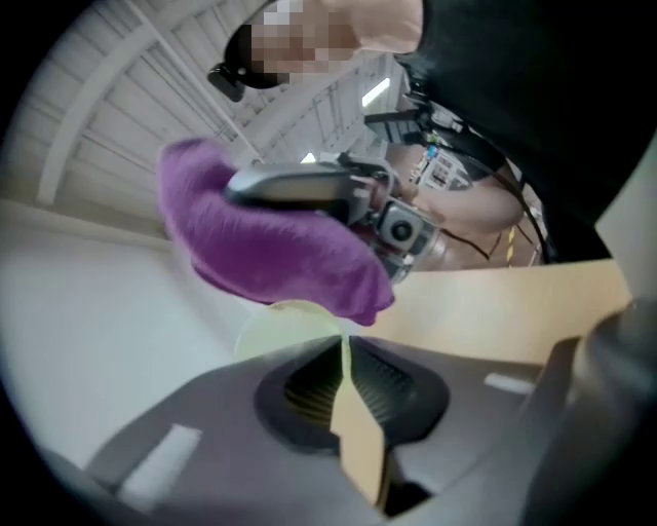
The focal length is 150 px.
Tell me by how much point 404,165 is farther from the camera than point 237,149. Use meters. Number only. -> 1.84
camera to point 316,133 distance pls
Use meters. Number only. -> 2.36
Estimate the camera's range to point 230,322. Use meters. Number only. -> 0.94
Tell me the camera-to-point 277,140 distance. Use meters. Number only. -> 1.83
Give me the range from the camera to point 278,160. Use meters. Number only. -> 2.13
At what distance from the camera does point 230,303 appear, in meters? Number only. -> 0.95
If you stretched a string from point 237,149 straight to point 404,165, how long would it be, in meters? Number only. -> 3.39
